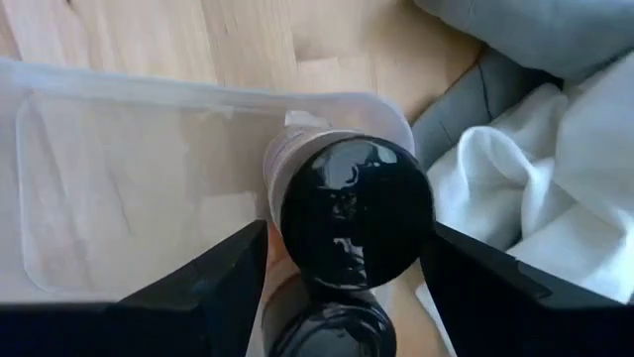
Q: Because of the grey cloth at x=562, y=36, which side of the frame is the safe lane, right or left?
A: Left
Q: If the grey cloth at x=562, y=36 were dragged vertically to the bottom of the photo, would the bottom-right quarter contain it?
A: Yes
